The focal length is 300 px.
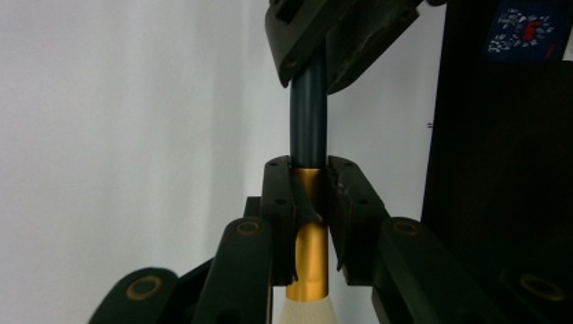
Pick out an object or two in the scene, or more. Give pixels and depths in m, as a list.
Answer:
- brush [308, 120]: 0.088 m

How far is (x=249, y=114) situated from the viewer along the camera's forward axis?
157 mm

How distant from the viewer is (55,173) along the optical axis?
0.487 feet

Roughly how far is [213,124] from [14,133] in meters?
0.10

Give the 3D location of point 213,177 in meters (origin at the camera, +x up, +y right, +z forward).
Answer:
(-0.008, -0.039, 0.158)

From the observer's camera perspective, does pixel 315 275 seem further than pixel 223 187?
No

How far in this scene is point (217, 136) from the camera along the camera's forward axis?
156 millimetres

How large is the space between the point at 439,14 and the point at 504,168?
10.0cm

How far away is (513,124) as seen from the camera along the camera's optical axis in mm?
180

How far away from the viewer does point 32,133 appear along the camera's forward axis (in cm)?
14.5

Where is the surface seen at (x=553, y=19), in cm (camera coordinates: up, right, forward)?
(8.4, 15.7, 17.6)

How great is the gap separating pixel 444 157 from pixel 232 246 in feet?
0.51

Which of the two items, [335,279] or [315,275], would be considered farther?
[335,279]

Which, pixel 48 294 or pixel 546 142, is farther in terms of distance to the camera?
pixel 546 142

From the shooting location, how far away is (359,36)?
9.6cm

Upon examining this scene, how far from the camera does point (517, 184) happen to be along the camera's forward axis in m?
0.18

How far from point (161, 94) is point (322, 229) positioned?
110 mm

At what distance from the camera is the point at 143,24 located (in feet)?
0.48
